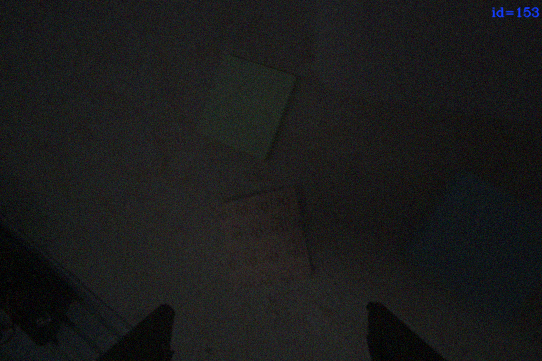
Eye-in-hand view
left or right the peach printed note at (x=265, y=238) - left
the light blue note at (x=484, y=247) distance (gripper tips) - 15.9 centimeters
